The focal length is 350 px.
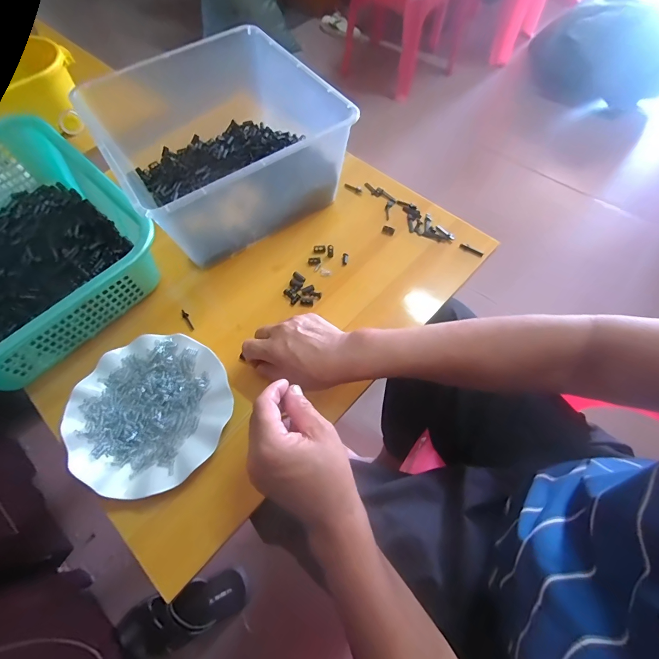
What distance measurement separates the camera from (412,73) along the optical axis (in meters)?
1.591

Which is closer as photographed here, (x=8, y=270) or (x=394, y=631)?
(x=394, y=631)

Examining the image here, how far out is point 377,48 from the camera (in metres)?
1.673

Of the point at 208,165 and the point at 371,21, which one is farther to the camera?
the point at 371,21

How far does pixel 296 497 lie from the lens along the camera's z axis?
28.5 cm

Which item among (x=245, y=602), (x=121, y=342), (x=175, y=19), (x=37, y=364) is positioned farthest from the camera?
(x=175, y=19)

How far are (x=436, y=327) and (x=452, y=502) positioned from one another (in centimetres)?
23.1

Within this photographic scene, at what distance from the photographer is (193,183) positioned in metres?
0.590

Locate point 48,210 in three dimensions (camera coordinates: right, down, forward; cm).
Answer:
(-43.7, -18.5, 55.1)

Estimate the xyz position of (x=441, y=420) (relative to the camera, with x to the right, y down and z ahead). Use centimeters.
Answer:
(17.9, 14.6, 56.6)

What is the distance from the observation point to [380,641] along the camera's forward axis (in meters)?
0.261

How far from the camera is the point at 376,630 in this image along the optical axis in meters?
0.264

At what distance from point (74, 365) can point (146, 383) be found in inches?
4.71

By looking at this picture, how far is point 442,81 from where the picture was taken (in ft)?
5.344

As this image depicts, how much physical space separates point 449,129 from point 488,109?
0.184 metres

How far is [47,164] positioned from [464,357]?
69.5 cm

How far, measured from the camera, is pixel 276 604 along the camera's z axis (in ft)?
2.489

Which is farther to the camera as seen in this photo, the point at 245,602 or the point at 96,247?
the point at 245,602

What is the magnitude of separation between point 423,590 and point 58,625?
65.7 cm

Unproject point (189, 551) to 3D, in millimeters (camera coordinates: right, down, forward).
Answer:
(-141, 223, 356)

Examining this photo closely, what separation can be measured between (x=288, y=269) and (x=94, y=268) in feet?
0.867

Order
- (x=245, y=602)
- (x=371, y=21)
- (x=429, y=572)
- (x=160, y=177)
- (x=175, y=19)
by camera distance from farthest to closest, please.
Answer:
(x=175, y=19) > (x=371, y=21) > (x=245, y=602) > (x=160, y=177) > (x=429, y=572)

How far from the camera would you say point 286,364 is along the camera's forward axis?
1.249 feet
